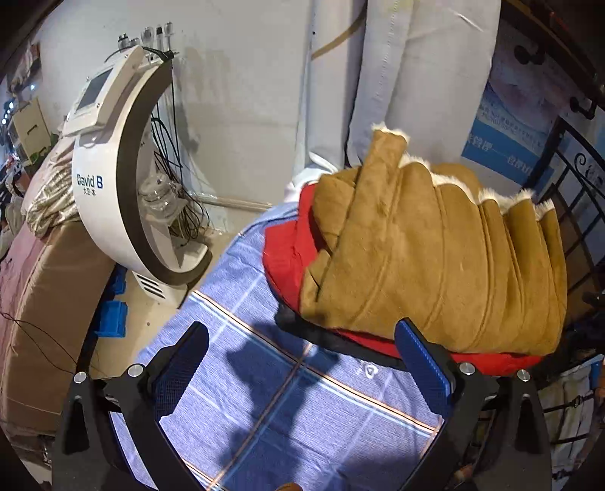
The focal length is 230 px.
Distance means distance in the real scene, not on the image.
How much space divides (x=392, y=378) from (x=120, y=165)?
809 millimetres

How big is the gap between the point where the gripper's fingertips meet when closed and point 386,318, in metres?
0.10

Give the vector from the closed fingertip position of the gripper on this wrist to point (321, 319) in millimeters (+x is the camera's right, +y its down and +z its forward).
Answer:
(19, 30, 88)

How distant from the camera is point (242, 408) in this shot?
321 millimetres

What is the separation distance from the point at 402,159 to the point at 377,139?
4.5 cm

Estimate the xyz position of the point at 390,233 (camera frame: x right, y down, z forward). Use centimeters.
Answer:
(8.1, -1.8, 20.2)

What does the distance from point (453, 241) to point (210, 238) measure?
128.3 cm

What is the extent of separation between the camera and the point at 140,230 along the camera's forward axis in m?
0.62

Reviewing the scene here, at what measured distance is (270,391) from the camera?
340 millimetres

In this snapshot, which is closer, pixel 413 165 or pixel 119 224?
pixel 413 165

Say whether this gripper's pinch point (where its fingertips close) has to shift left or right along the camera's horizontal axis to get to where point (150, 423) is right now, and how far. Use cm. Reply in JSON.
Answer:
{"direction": "left", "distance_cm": 4.6}

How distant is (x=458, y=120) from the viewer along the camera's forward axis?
0.29 metres

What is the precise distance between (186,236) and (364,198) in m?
1.19

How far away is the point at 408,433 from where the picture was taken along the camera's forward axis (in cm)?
29.0

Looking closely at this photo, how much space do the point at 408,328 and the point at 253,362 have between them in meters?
0.34

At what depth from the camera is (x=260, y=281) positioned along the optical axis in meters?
0.45

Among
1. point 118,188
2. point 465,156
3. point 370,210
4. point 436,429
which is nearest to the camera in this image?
point 370,210

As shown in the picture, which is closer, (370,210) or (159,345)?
(370,210)

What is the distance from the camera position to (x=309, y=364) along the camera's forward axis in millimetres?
368

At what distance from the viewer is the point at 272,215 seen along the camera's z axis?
0.54 meters

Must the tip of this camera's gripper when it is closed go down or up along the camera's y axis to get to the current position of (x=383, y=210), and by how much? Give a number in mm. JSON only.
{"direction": "up", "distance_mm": 75}

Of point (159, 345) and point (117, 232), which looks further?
point (117, 232)

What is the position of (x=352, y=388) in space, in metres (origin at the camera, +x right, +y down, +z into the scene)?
(0.085, 0.234, 0.345)

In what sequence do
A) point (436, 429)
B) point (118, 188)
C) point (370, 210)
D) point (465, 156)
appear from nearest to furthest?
point (370, 210)
point (436, 429)
point (118, 188)
point (465, 156)

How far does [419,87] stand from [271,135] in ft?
2.04

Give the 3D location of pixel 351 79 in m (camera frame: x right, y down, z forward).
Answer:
(0.100, -0.356, 0.372)

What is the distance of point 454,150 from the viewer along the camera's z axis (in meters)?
0.35
